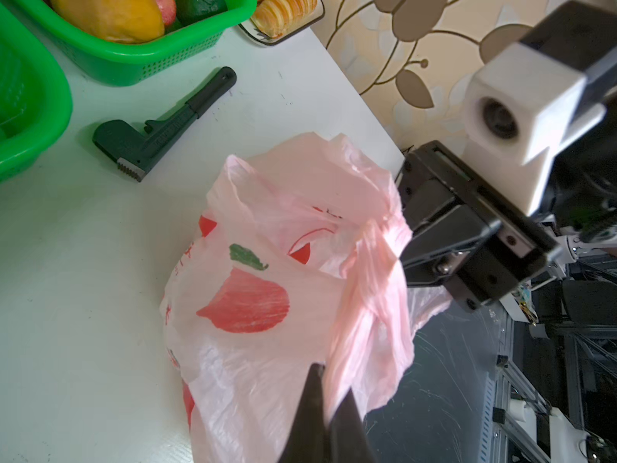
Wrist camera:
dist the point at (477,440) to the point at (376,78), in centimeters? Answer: 80.6 cm
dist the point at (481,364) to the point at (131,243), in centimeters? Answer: 74.6 cm
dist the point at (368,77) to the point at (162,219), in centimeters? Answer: 57.2 cm
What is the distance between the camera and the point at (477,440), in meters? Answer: 0.524 m
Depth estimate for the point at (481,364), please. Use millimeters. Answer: 598 mm
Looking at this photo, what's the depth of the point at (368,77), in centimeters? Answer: 64.0 cm
